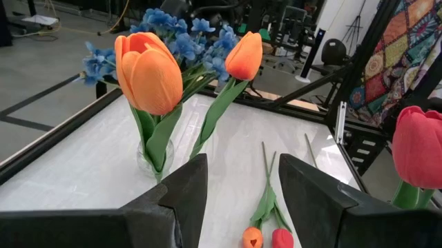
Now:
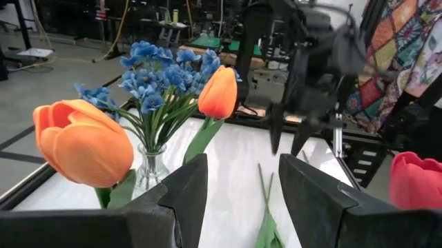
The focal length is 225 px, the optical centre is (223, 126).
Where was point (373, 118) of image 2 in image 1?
[375, 114]
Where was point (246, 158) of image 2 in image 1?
[250, 136]
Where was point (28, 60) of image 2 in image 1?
[33, 27]
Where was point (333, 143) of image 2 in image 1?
[335, 130]
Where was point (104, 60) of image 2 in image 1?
[110, 33]
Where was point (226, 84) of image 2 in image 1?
[253, 48]
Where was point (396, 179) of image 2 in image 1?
[401, 126]
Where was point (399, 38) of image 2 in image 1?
[412, 33]
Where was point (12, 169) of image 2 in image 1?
[15, 135]
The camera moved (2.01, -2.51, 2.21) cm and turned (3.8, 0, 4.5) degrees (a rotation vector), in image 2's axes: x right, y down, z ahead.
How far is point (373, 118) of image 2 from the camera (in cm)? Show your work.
In image 1: (375, 114)
Lens distortion: small
Without the rotation = (375, 114) rotated by (-3.8, 0, -4.5) degrees = (374, 117)
Parallax in x = 374 − 373 = 1 px, too small to triangulate
Depth by eye ≈ 305.0 cm
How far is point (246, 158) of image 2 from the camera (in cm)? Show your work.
In image 1: (250, 136)
Lens distortion: small
Without the rotation = (250, 136) rotated by (-3.8, 0, -4.5) degrees = (251, 149)
Parallax in y = 149 − 158 = -9 px, too small to triangulate
Depth by eye ≈ 65.0 cm
